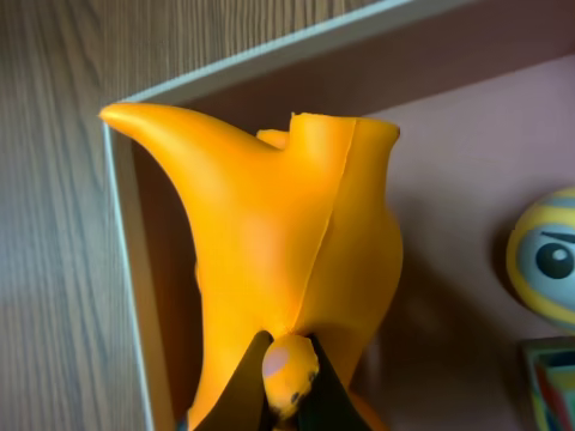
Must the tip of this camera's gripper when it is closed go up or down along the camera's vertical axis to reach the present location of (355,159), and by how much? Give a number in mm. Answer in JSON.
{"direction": "up", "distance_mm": 48}

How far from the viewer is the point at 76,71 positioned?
267 millimetres

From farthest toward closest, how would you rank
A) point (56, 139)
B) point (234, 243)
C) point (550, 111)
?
1. point (56, 139)
2. point (550, 111)
3. point (234, 243)

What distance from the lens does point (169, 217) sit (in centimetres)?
16.0

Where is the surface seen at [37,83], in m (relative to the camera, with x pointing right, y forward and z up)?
(-0.181, 0.276, 0.096)

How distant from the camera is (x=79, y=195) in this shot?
25.6 cm

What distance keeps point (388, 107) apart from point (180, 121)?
0.130 m

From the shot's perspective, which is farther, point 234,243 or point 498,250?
point 498,250

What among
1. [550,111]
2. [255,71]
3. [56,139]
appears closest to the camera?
[255,71]

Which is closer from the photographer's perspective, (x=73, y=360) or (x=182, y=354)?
(x=182, y=354)

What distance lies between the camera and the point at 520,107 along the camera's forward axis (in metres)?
0.187

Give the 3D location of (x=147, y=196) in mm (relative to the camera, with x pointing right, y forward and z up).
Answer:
(-55, 152, 7)

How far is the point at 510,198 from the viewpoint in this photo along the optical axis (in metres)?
0.185

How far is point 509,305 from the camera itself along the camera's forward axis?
18.1 centimetres

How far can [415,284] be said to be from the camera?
193 mm

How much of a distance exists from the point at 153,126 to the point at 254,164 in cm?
3.3

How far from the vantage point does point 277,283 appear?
0.090m

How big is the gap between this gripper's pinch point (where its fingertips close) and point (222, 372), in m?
0.020

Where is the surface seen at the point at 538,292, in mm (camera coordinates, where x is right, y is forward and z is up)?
(89, 138, -27)

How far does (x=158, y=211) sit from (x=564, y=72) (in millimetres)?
196

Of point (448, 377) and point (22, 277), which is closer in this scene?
point (448, 377)

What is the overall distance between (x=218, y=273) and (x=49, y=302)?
0.700 ft

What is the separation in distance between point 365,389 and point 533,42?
0.577 ft

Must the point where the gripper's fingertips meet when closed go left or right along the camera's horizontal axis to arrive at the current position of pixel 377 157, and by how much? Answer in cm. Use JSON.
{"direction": "right", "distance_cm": 2.4}

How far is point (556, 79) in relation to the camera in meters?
0.184

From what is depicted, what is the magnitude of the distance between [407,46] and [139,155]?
0.111 m

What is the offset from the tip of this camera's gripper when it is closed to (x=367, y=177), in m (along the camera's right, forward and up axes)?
(0.021, 0.001, 0.044)
